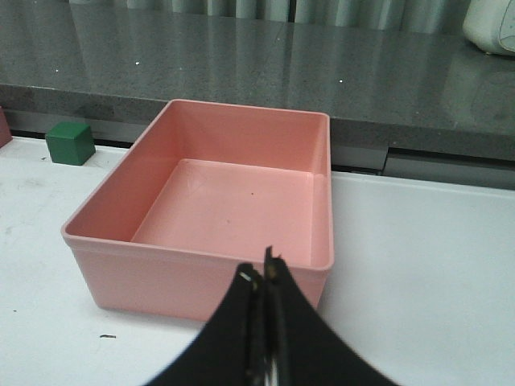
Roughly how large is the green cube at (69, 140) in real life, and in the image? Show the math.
Physical size ~ 7.2 cm
Edge pixels: (65, 121), (75, 164)
Size in pixels = sqrt((75 - 65)**2 + (164 - 121)**2) = 44 px
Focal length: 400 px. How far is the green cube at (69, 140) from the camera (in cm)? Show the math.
Distance = focal length * physical size / size in pixels = 400 * 7.2 / 44 = 65.5 cm
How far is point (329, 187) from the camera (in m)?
0.418
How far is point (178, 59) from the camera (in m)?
0.790
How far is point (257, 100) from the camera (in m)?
0.638
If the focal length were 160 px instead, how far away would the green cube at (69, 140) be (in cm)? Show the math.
Distance = focal length * physical size / size in pixels = 160 * 7.2 / 44 = 26.2 cm
